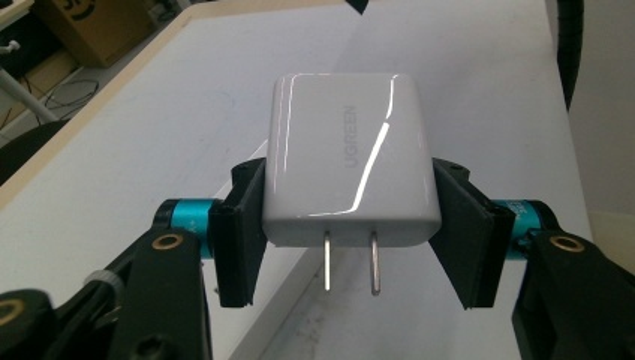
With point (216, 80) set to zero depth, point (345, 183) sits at -31.9cm.
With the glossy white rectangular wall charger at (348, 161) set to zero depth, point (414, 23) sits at 29.4cm.
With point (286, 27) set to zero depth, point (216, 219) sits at -37.7cm.
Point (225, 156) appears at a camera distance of 30.3cm.
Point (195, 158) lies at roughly 31.2cm from the camera.
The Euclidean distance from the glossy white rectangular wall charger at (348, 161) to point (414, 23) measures 35.8cm.
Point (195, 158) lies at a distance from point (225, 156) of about 3.3cm.
